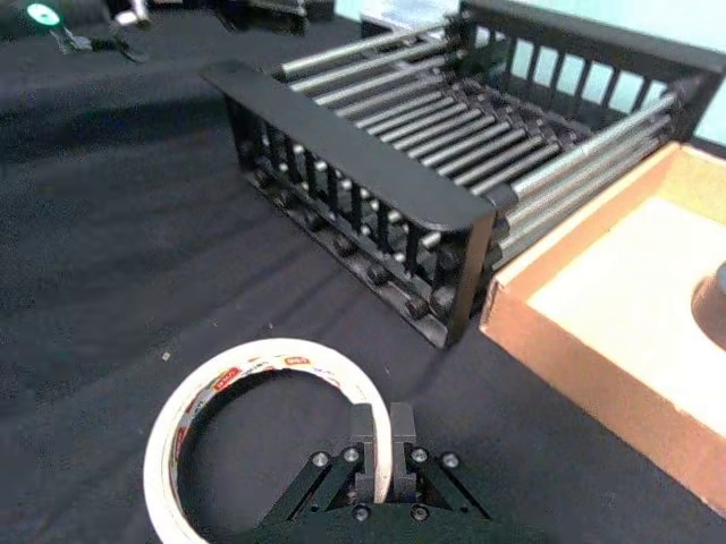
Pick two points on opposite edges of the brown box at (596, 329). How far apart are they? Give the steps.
True size ≈ 11.9 cm
Opposite edges: (481, 329), (699, 329)
Apparent size = 699 - 481 = 218 px
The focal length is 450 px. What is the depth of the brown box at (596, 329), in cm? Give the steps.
Depth = focal length × true size / apparent size = 450 × 11.9 / 218 = 24.6 cm
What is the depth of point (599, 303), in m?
0.253
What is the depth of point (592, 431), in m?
0.200
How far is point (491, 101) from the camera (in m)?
0.410
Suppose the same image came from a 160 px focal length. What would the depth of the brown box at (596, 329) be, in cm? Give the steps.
Depth = focal length × true size / apparent size = 160 × 11.9 / 218 = 8.7 cm
